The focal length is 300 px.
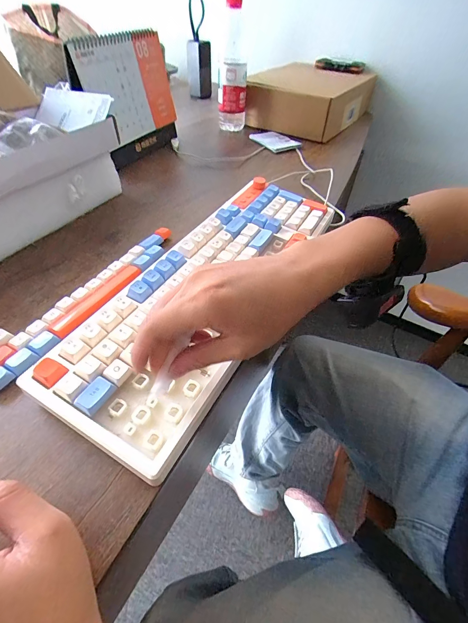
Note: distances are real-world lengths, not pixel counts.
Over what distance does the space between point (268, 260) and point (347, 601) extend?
1.204ft

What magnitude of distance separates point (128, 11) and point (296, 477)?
1625mm

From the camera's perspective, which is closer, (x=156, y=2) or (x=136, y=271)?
(x=136, y=271)

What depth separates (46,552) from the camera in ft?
0.499

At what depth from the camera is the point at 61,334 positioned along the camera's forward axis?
11.32 inches

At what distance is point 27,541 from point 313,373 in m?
0.487

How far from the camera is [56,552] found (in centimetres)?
15.5

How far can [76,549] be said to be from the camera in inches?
6.45

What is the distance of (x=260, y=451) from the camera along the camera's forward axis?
0.750 metres

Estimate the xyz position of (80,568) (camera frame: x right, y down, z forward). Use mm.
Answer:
(-82, 138, 161)

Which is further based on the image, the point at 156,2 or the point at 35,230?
the point at 156,2

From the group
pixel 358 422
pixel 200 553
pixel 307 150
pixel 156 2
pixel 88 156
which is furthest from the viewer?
pixel 156 2

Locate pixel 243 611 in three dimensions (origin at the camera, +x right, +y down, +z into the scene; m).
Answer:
(0.010, 0.326, 0.326)

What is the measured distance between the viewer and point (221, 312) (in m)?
0.181

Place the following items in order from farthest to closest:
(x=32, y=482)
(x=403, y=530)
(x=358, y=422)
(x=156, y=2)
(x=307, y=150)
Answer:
(x=156, y=2), (x=307, y=150), (x=358, y=422), (x=403, y=530), (x=32, y=482)

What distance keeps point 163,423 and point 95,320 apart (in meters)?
0.108

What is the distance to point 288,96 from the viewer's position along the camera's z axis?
69.9 centimetres

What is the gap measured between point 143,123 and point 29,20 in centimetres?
93.9

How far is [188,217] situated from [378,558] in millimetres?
499

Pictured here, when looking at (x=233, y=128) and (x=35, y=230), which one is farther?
(x=233, y=128)

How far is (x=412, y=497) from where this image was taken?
14.49 inches

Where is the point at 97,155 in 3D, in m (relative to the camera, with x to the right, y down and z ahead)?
(-0.196, -0.223, 0.429)

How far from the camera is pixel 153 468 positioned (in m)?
0.203
